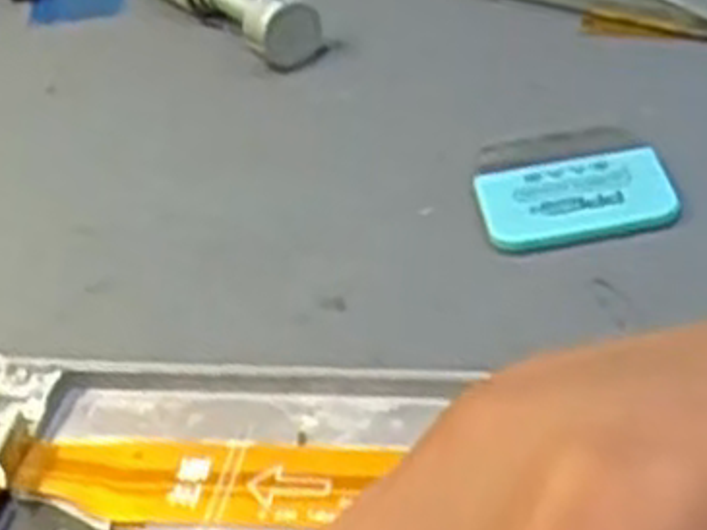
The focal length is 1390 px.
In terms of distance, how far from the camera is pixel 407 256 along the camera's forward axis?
0.290 meters

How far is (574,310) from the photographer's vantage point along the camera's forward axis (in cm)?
26.9

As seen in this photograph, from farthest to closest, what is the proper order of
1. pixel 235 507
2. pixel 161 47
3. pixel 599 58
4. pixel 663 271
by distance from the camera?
1. pixel 161 47
2. pixel 599 58
3. pixel 663 271
4. pixel 235 507

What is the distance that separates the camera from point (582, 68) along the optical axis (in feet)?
1.104

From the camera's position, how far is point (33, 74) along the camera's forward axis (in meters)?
0.375

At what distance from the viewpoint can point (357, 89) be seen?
0.347 metres

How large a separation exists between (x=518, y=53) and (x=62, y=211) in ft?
0.377

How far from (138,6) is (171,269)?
0.399ft

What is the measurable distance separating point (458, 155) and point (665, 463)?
7.60 inches

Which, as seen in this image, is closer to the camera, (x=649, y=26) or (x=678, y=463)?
(x=678, y=463)

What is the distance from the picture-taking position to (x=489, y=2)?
1.226 feet

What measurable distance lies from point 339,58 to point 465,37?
0.033m

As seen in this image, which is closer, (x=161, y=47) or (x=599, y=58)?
(x=599, y=58)

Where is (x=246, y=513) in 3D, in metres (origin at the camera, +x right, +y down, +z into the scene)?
(-0.017, 0.041, 0.236)

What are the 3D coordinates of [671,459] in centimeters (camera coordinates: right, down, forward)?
(3.0, 1.8, 12.8)

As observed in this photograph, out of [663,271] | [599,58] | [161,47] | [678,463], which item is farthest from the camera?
[161,47]

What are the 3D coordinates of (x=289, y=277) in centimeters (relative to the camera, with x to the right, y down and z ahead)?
(-1.2, 0.3, 28.9)

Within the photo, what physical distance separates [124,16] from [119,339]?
141 mm

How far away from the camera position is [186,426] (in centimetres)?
25.5

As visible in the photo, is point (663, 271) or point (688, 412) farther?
point (663, 271)

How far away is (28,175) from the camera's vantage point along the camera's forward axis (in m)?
0.338

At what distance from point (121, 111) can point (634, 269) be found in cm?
14.2

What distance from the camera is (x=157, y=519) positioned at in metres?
0.239
